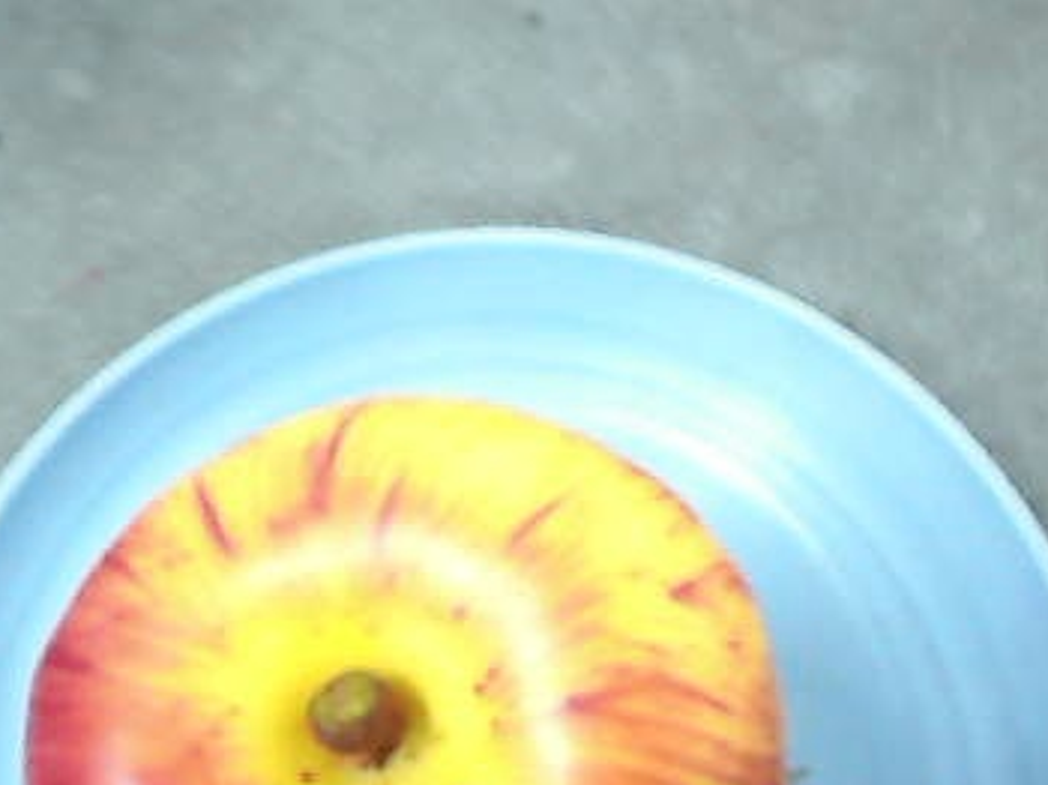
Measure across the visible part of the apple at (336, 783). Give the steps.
Physical size ≈ 6.0 cm
Edge pixels: (28, 783), (786, 783)
Size in the image = 786 - 28 = 758 px
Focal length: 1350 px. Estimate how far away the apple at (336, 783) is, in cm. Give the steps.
Depth = focal length × physical size / size in the image = 1350 × 6.0 / 758 = 10.7 cm
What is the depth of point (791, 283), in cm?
27.5
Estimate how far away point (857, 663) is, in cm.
24.5
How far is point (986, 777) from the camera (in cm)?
23.0
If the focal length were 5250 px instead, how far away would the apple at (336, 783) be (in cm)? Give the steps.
Depth = focal length × physical size / size in the image = 5250 × 6.0 / 758 = 41.6 cm
